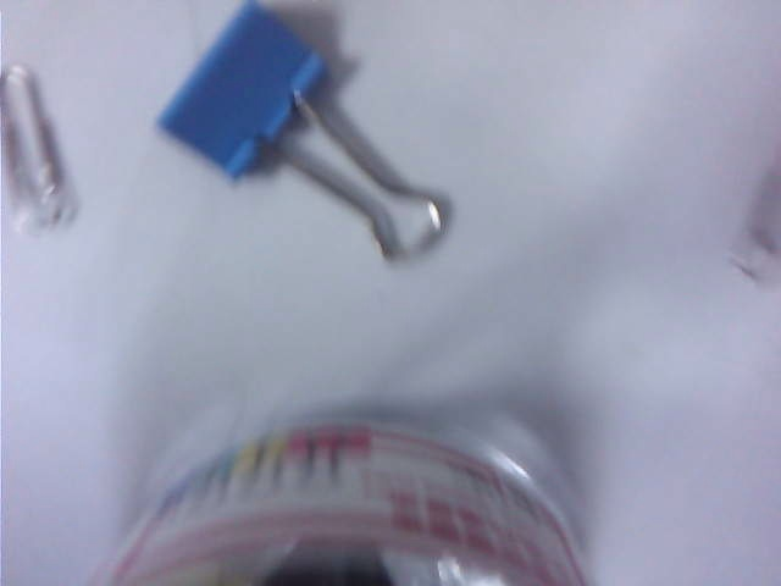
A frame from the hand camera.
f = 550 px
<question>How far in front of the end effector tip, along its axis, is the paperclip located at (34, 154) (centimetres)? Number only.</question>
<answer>3.4</answer>
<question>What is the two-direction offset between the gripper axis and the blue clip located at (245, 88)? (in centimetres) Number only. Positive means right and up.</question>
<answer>-1.6, 6.3</answer>
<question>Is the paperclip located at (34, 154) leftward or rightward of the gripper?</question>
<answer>left</answer>
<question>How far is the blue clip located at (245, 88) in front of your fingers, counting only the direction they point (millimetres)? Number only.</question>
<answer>31</answer>
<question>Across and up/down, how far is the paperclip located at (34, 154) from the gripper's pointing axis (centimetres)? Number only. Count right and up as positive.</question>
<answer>-5.6, 5.1</answer>
